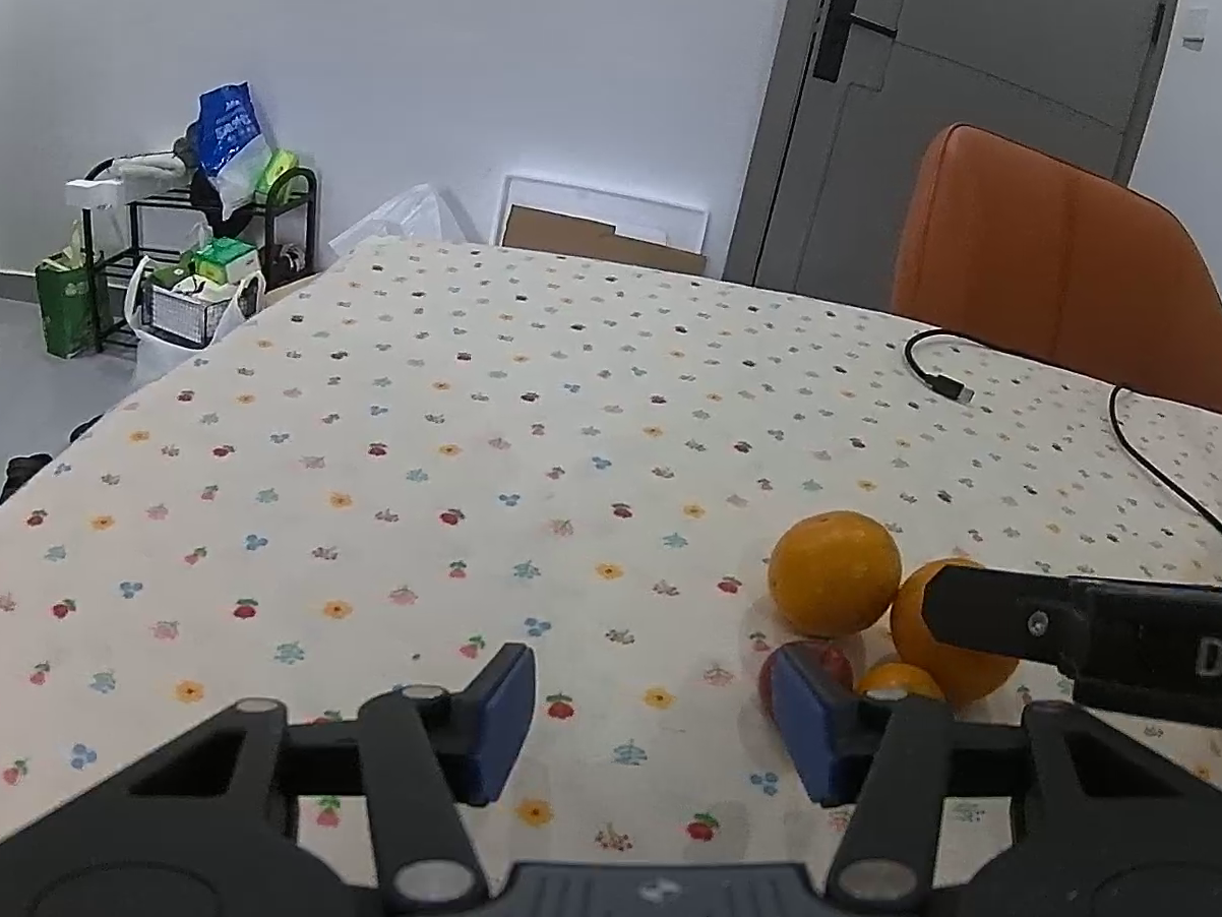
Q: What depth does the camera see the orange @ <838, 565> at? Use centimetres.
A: Approx. 20.5cm
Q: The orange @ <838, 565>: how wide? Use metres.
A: Approx. 0.039m
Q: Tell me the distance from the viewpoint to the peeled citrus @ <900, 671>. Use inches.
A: Approx. 7.2in
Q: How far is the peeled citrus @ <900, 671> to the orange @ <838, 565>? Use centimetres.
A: Approx. 3.6cm
